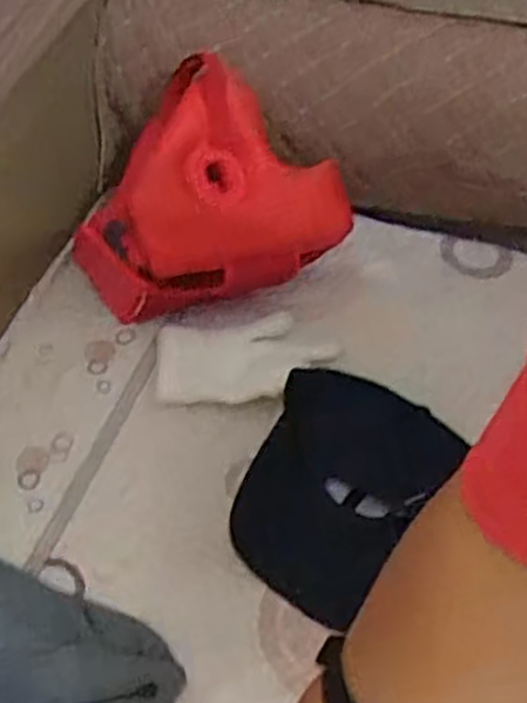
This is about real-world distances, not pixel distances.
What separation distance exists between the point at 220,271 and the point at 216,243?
0.134 ft

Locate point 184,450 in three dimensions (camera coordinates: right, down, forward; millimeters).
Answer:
(-79, 97, 807)

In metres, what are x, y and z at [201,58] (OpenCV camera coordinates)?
(-0.072, -0.340, 0.909)

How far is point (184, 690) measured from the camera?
0.654 meters

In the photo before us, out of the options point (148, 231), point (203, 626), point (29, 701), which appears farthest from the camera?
point (148, 231)

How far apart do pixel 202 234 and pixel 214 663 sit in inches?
17.19

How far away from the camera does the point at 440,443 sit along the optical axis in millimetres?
784

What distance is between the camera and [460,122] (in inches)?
36.36

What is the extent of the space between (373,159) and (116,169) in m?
0.375

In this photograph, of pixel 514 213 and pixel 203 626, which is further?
pixel 514 213

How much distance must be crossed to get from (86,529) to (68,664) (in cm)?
13.1

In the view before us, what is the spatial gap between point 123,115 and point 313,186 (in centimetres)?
29.4

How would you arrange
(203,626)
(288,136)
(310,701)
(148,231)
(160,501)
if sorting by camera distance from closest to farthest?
(310,701), (203,626), (160,501), (148,231), (288,136)

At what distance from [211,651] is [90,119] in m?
0.660

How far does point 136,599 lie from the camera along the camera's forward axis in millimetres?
701

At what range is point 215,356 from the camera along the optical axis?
85.5cm

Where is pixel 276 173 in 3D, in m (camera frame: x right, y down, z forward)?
(0.014, -0.205, 0.916)

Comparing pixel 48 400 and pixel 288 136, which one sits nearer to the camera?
pixel 48 400

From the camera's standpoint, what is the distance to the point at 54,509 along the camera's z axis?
76.3 cm

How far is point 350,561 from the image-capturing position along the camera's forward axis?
29.83 inches

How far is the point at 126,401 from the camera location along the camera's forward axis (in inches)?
33.23

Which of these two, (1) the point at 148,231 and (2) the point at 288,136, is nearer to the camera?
(1) the point at 148,231

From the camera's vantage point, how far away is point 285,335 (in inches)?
34.84
